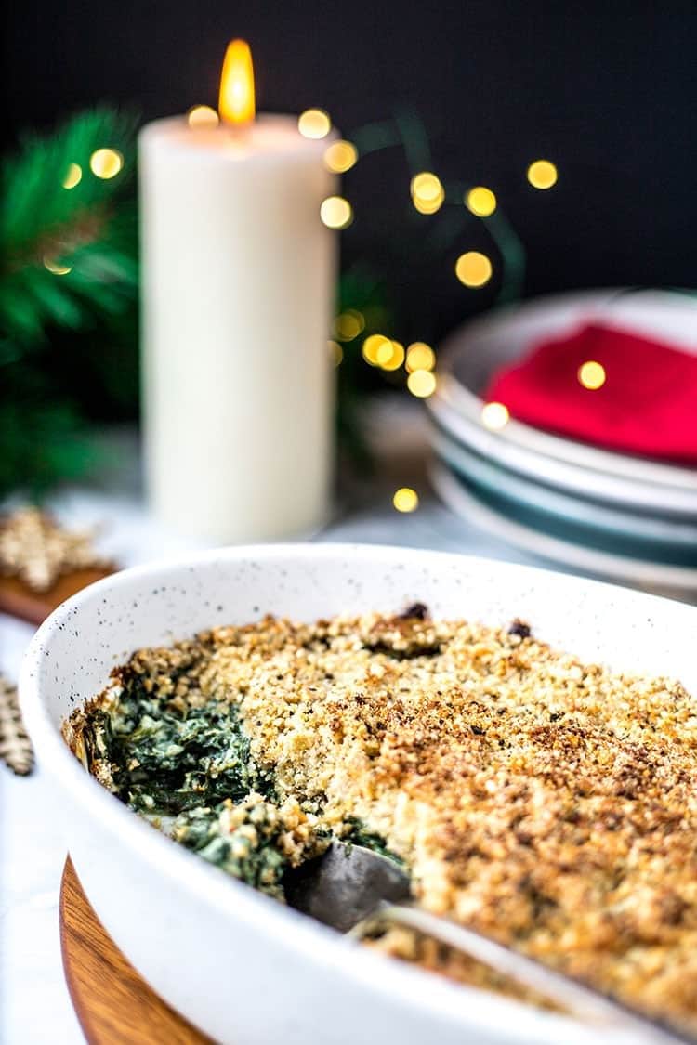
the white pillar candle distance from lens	65.8 cm.
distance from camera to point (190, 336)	66.4 cm.
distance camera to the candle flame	64.4 cm.
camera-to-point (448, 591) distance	53.3 cm.
